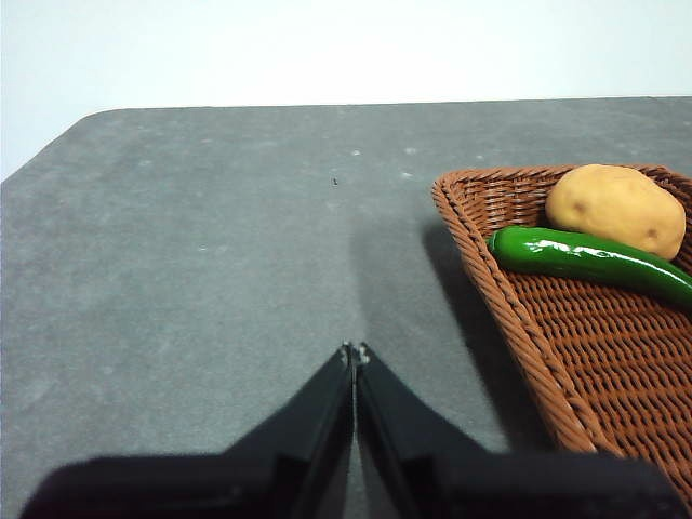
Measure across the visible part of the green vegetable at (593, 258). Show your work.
Real span ≈ 2.8 cm
Endpoints: (589, 279), (598, 237)
Apparent span = √((598 − 589)² + (279 − 237)²) = 43 px
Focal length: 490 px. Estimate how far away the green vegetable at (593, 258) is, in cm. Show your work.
Distance from the camera = focal length × real span ÷ apparent span = 490 × 2.8 ÷ 43 = 31.9 cm
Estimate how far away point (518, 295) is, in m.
0.33
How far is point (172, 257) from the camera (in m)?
0.38
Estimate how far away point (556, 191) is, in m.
0.35
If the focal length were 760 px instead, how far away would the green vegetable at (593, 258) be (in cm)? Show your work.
Distance from the camera = focal length × real span ÷ apparent span = 760 × 2.8 ÷ 43 = 49.5 cm
